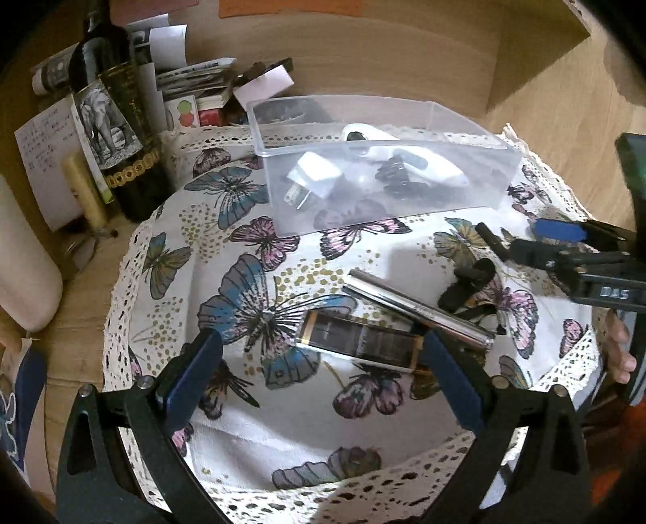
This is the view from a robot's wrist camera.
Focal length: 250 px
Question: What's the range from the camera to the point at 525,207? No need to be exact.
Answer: 24cm or so.

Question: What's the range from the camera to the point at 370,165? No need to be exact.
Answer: 15cm or so.

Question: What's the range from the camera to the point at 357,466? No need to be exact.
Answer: 9cm or so.

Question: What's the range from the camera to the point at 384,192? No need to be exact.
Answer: 18cm or so.

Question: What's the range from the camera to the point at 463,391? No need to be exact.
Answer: 7cm or so.

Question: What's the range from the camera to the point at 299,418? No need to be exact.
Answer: 10cm or so.

